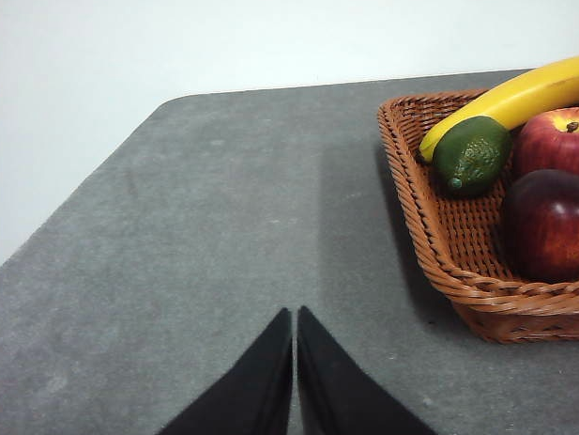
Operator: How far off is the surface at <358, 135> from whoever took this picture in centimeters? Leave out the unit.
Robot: 51.6
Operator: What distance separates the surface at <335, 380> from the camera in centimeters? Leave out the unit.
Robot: 8.2
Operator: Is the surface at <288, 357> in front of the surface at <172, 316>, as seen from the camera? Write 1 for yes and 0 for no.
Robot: 1
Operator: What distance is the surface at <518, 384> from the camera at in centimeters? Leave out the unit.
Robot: 22.4
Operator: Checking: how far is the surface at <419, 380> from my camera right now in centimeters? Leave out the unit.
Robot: 23.2
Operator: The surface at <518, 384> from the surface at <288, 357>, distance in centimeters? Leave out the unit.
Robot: 18.0
